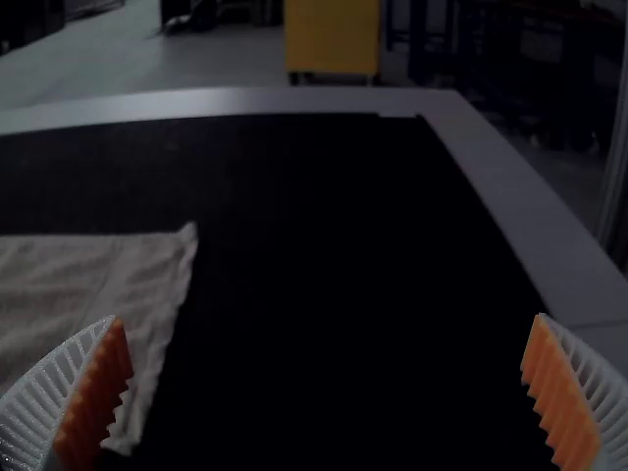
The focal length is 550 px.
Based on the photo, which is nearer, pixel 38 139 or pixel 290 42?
pixel 38 139

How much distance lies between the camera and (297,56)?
12.908ft

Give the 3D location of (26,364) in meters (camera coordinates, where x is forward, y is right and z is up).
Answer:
(0.348, -0.227, -0.090)

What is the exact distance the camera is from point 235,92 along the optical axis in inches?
41.41

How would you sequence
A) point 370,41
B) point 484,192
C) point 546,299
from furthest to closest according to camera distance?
point 370,41
point 484,192
point 546,299

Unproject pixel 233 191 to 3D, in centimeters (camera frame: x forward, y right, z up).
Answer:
(61.9, -10.2, 6.4)

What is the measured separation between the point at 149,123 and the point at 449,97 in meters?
0.602

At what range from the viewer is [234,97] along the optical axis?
3.333 feet

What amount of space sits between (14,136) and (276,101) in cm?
51.6

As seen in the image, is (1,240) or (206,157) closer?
(1,240)

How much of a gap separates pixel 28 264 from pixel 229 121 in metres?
0.463

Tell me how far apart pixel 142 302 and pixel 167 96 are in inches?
28.82

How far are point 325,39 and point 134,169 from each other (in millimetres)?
3487

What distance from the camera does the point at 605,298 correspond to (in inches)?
17.45

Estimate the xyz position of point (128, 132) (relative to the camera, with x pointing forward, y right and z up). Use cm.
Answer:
(80.9, -31.3, 18.5)

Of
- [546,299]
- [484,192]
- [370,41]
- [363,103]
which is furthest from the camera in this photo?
[370,41]

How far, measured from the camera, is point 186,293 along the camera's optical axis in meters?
0.446

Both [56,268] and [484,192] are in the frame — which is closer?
[56,268]

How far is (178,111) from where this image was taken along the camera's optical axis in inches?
36.90

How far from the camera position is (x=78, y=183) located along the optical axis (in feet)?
2.111

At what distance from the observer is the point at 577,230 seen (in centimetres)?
56.1

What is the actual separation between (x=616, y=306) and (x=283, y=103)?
2.356 ft

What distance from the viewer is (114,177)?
657 mm
